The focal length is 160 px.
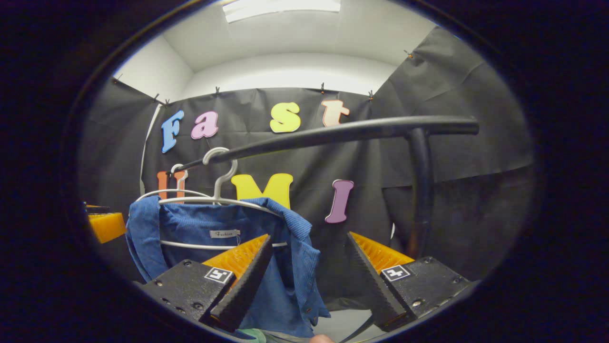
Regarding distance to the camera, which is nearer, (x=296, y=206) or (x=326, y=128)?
(x=326, y=128)

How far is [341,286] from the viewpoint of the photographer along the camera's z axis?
76.6cm

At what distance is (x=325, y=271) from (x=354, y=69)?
213.5 cm

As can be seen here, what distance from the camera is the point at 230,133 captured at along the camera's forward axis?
0.799 meters

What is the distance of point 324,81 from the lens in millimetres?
1104

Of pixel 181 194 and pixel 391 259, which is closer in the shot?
pixel 391 259

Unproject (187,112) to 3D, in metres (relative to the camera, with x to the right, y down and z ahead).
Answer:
(-0.839, -0.502, 0.741)

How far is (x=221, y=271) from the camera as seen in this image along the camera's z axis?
64 mm

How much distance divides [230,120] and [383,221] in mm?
1202

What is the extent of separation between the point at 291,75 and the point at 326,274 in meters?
1.770

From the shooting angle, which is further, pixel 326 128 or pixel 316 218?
pixel 316 218

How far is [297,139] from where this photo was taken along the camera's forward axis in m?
0.146

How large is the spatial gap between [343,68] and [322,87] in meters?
0.633

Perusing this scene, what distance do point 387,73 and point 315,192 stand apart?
6.727 ft

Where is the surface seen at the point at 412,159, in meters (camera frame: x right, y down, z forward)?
(0.084, -0.014, 0.098)

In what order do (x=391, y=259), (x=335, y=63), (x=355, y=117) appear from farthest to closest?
(x=335, y=63) → (x=355, y=117) → (x=391, y=259)

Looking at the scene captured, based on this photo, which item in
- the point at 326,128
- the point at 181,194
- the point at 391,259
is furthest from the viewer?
the point at 181,194

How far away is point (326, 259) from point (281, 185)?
0.571m

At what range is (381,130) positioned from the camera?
0.357 ft

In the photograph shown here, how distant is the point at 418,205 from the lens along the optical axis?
9.5cm

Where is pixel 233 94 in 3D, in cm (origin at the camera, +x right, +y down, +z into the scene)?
(-51.6, -65.5, 84.9)

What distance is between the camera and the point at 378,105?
3.035 ft

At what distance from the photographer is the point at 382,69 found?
1.399 metres
